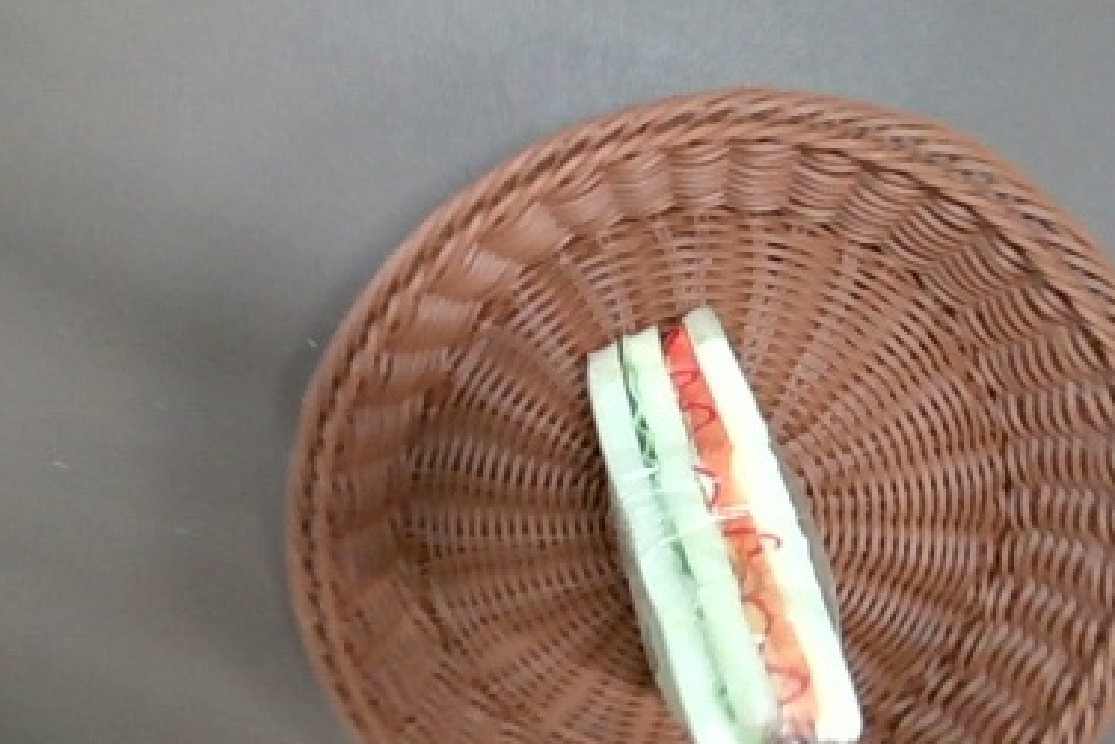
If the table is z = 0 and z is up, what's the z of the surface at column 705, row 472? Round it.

0.07 m.

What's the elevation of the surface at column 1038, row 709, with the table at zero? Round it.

0.05 m.

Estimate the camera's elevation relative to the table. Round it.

0.43 m.

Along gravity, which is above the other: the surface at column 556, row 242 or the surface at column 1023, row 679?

The surface at column 1023, row 679.

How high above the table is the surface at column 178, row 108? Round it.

0.00 m.

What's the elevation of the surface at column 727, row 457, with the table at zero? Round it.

0.07 m.

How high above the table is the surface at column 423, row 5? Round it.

0.00 m.

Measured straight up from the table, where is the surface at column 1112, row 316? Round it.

0.06 m.

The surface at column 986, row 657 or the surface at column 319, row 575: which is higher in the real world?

The surface at column 319, row 575.

